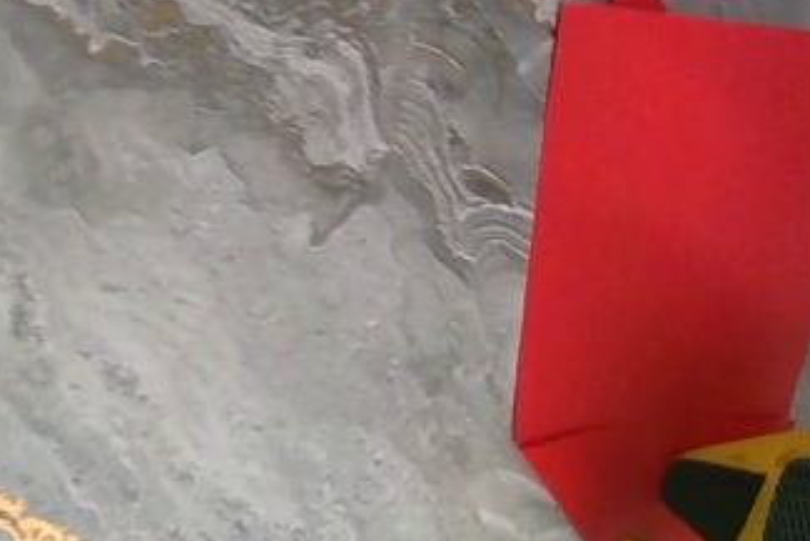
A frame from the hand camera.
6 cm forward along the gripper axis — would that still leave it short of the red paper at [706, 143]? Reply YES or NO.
YES

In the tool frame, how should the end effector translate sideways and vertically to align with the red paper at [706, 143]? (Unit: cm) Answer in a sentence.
Aligning the claw with the red paper at [706, 143] in gripper coordinates takes 10.1 cm to the right and 3.0 cm down.

